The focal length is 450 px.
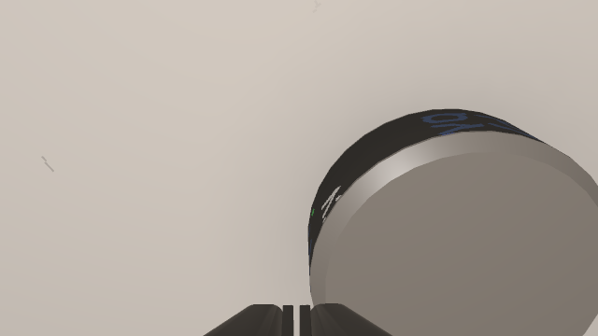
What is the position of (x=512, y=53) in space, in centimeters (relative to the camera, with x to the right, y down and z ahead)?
(6.4, -3.4, 13.6)

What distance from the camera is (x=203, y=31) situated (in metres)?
0.133

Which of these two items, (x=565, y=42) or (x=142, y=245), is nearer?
(x=565, y=42)

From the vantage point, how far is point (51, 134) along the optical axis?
0.472ft

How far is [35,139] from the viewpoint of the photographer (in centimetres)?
14.4

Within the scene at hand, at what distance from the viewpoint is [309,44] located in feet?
0.442

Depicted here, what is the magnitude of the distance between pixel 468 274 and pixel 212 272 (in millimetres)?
87

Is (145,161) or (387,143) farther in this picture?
(145,161)

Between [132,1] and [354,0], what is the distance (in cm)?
6.4

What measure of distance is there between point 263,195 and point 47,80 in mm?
76

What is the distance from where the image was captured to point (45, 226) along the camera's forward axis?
0.155 m

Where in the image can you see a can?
(457,231)

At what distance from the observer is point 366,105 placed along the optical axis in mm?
141

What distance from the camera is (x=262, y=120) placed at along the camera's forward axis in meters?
0.143

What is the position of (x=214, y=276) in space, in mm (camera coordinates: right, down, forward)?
(-30, 39, 162)

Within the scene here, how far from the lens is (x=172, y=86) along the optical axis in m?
0.139

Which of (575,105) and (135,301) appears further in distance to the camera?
(135,301)

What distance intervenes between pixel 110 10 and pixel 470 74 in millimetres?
109
